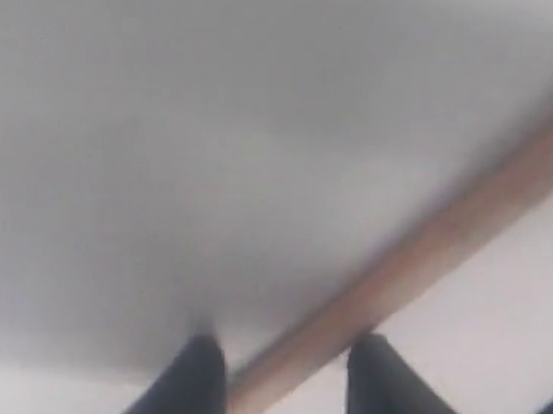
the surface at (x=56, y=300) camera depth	10.7 cm
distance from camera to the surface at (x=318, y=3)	8.1 cm
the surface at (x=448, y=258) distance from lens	11.0 cm
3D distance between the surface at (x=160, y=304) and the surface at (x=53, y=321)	1.6 cm
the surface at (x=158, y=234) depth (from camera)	10.1 cm
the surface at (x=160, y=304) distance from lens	11.0 cm
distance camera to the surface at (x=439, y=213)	10.5 cm
